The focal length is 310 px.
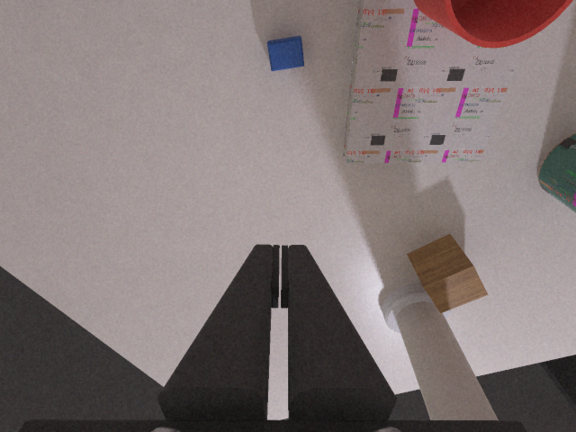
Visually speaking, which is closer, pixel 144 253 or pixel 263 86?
pixel 263 86

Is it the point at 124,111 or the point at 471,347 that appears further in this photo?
the point at 471,347

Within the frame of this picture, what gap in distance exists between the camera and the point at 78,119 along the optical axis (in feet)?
0.934

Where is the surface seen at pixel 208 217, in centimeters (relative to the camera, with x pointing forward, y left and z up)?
(34.9, 9.0, -0.2)

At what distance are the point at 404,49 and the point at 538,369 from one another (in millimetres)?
2712

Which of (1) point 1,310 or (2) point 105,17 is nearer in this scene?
(2) point 105,17

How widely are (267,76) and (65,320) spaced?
2.009 meters

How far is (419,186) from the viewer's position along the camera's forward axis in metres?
0.332

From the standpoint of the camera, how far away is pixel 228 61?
0.852ft

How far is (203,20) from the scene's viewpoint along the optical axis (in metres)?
0.243

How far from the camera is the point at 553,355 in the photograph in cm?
52.3

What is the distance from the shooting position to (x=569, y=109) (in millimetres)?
288

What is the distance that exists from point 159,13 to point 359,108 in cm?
17.6

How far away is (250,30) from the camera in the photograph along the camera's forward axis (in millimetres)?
247

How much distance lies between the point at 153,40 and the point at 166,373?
1.676ft

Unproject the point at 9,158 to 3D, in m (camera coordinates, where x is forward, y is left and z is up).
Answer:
(0.305, 0.276, 0.057)

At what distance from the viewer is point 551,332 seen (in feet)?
1.596
